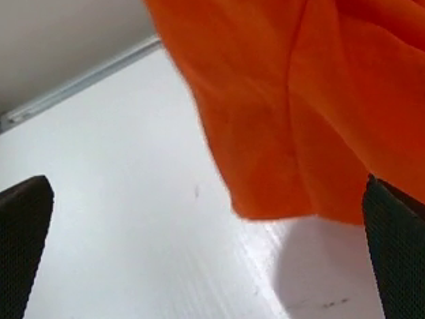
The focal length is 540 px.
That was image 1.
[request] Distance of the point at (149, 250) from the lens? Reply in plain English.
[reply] 45 cm, roughly.
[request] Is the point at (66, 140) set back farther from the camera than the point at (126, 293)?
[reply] yes
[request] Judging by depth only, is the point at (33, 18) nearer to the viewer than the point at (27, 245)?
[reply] no
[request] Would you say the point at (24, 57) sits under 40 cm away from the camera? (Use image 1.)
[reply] no
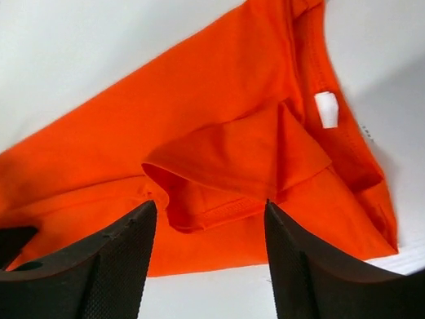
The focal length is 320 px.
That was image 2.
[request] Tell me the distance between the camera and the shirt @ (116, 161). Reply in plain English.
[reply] About 36 cm.
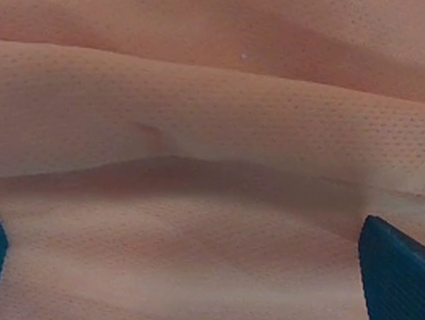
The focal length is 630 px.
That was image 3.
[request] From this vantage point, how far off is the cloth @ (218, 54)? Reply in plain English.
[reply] 13 cm.
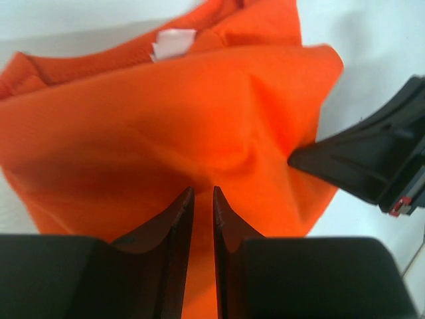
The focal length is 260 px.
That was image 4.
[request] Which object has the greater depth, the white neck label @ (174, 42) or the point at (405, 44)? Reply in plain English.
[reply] That's the point at (405, 44).
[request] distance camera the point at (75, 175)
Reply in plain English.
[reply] It's roughly 12 cm from the lens.
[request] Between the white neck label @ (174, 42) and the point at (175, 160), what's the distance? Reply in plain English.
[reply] About 7 cm, straight-line.
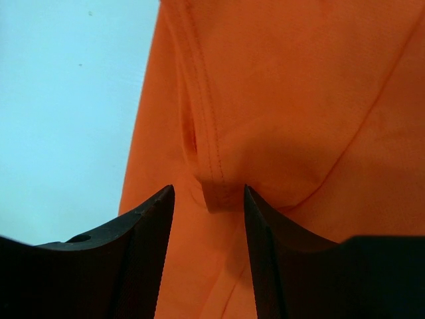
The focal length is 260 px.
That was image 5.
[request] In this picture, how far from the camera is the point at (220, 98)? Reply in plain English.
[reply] Roughly 15 cm from the viewpoint.
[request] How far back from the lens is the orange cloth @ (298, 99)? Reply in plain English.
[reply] Close to 14 cm.
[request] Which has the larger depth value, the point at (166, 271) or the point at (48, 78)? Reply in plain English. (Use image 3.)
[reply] The point at (166, 271) is deeper.
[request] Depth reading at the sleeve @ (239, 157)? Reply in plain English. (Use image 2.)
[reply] Maybe 26 cm.
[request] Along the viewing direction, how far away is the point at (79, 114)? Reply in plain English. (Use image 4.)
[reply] Somewhere near 11 cm.
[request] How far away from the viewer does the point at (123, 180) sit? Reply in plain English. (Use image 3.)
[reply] Around 14 cm.
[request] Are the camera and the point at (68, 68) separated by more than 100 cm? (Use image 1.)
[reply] no
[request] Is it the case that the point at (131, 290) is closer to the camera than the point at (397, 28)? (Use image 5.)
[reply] yes
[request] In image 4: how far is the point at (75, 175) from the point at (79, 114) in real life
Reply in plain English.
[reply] Roughly 3 cm.
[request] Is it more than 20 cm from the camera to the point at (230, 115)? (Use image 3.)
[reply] no
